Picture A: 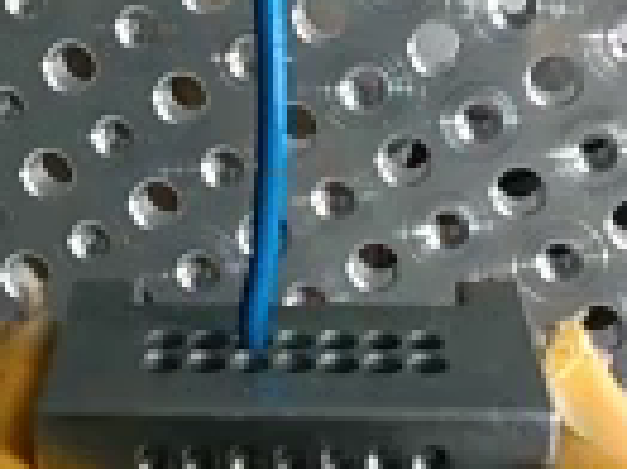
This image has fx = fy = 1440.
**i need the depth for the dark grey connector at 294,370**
about 11.8 cm

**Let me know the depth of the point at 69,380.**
about 11.7 cm

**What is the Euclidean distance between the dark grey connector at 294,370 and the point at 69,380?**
about 1.8 cm

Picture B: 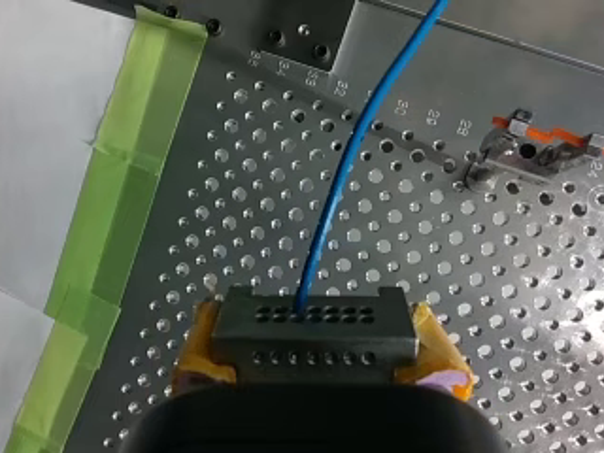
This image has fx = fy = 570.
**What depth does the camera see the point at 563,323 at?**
about 34.2 cm

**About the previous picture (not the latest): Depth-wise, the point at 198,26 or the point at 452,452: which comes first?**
the point at 452,452

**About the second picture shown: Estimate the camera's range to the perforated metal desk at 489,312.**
about 34.8 cm

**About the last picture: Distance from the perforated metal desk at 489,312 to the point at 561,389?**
about 6.3 cm

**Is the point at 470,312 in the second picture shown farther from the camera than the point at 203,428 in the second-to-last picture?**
yes

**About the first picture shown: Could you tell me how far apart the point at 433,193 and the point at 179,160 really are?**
about 4.5 cm

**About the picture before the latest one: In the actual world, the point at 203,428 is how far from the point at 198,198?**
about 14.2 cm

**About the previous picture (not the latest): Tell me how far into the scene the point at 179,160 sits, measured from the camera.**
about 25.1 cm

